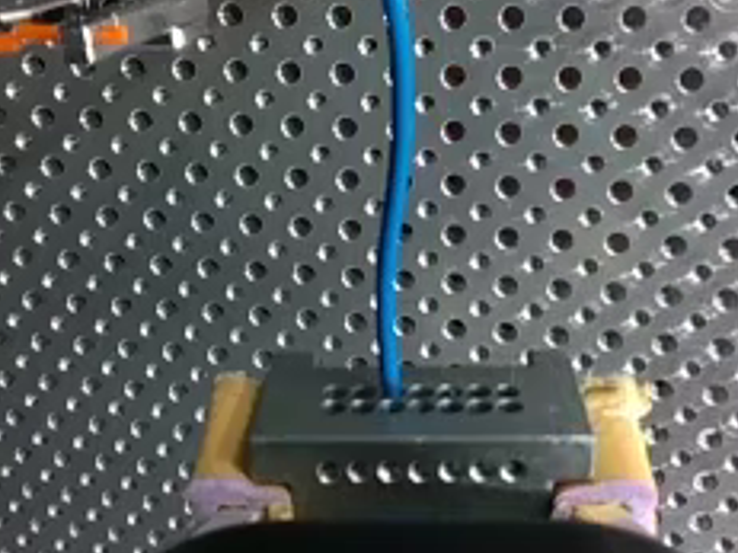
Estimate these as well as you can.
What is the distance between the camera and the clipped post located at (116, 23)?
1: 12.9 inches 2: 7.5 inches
2

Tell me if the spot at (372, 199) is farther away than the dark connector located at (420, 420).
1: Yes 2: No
1

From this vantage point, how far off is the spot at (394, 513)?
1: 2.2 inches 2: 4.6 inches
2

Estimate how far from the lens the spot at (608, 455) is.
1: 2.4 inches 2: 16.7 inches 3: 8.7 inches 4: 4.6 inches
4

